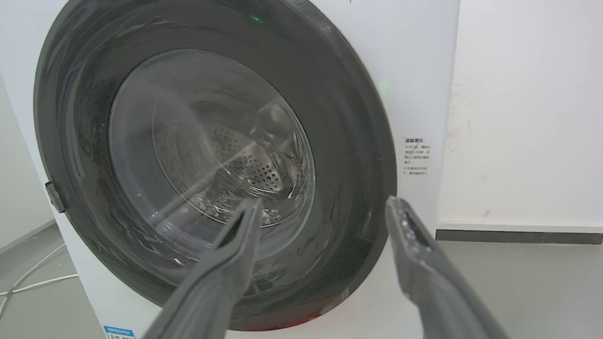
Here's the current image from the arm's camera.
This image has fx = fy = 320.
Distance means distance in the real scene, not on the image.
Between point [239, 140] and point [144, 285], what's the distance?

They're about 28.0 cm apart.

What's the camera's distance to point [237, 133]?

Approximately 46.6 cm.

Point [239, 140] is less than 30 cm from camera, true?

No.

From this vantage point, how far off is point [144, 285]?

50.3 cm from the camera.

